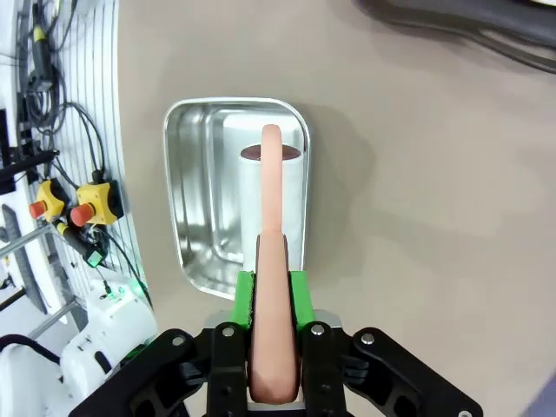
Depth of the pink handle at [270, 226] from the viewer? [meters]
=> 0.162
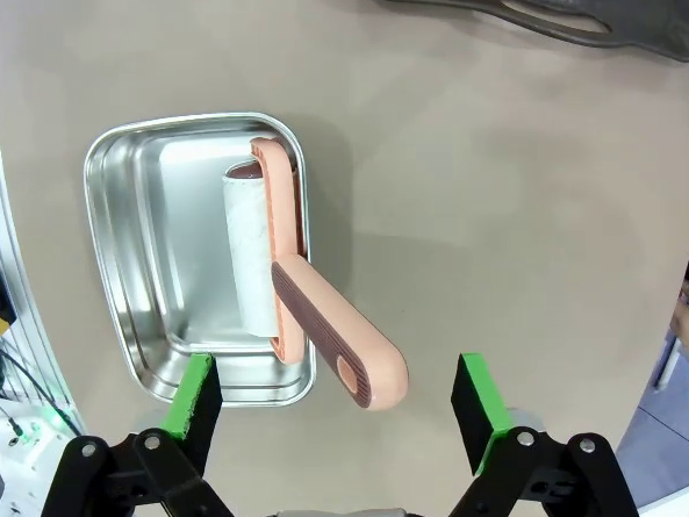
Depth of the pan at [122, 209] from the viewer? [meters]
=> 0.246
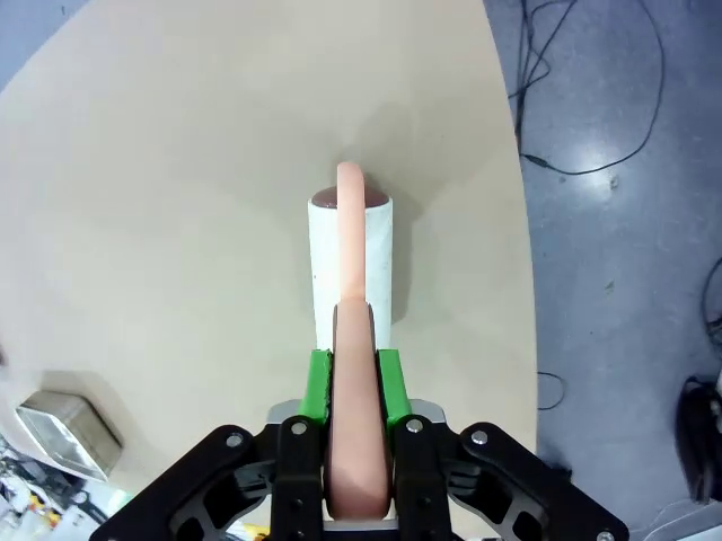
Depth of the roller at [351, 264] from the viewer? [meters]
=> 0.167
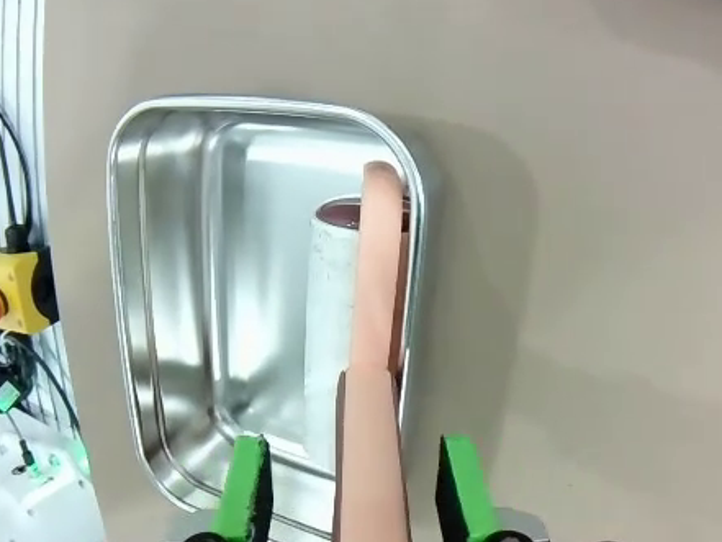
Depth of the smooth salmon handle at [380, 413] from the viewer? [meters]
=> 0.150
